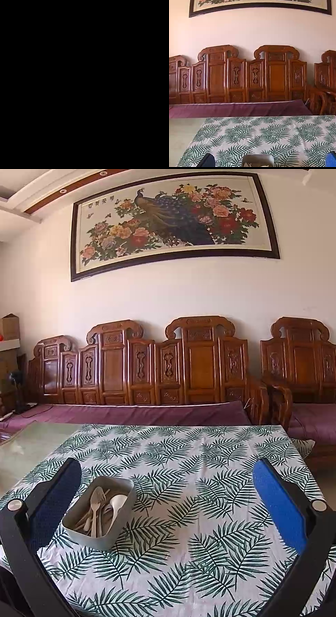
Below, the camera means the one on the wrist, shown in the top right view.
- How far away from the viewer does the tabletop at column 293, row 137 sit?
- Around 0.66 metres.
- I'd like the distance from the camera to the point at column 226, row 119.
- The depth is 0.92 metres.
- What's the z-distance of the carved wooden sofa at column 235, row 83 from the camera?
- That's 1.60 metres.
- Does the camera see the point at column 273, row 87 at a greater distance than the point at column 213, row 162? Write 1 for yes and 0 for no.
- 1
- Depth comparison between the point at column 217, row 47 and the point at column 298, row 161: which is farther?
- The farther one is the point at column 217, row 47.
